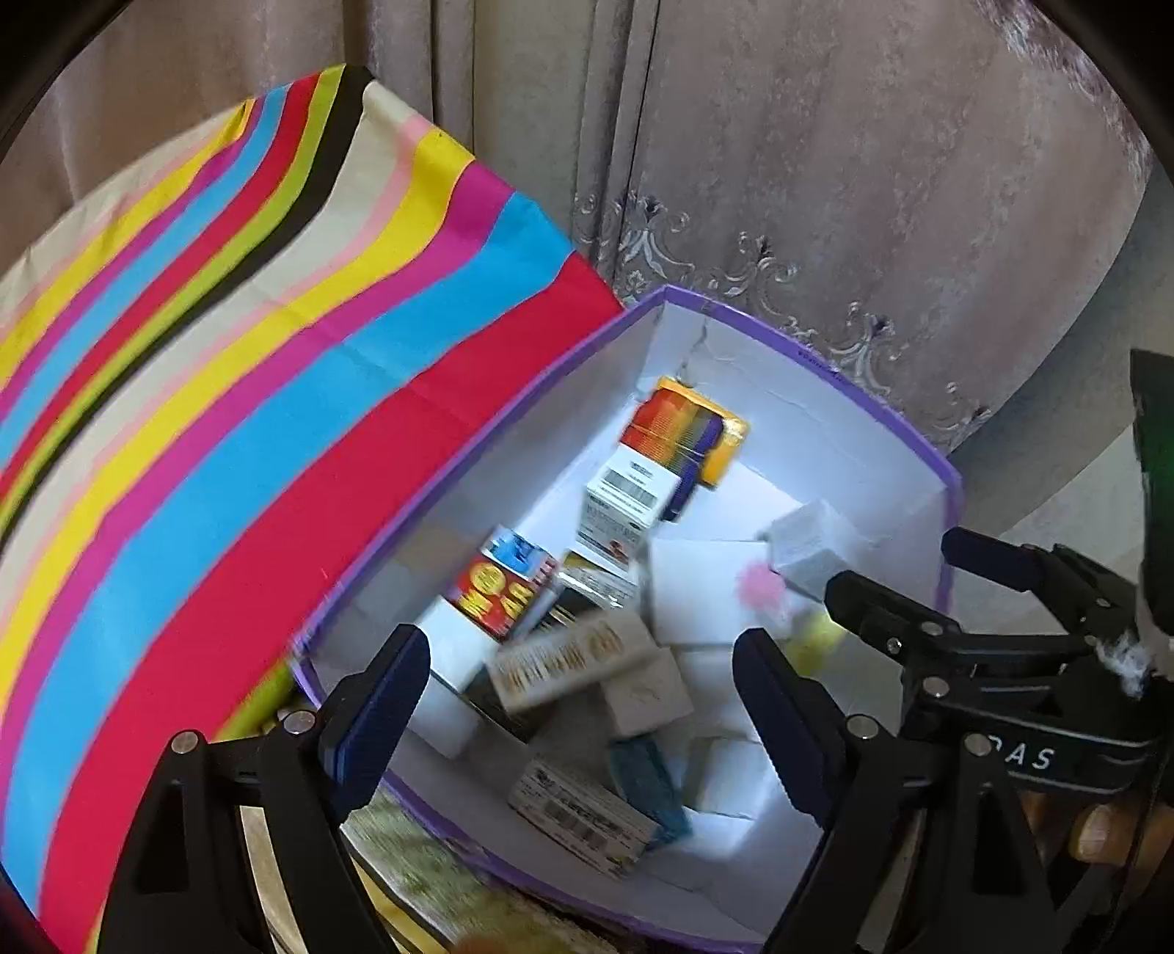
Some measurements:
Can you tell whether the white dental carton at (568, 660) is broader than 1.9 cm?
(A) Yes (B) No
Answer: (A)
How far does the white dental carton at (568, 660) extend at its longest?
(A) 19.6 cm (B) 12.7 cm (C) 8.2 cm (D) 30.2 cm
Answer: (C)
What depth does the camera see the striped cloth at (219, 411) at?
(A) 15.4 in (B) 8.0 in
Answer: (B)
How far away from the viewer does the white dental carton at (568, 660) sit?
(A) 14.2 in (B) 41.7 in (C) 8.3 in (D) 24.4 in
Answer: (C)
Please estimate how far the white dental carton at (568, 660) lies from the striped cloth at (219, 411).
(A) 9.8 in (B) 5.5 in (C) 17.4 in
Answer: (A)
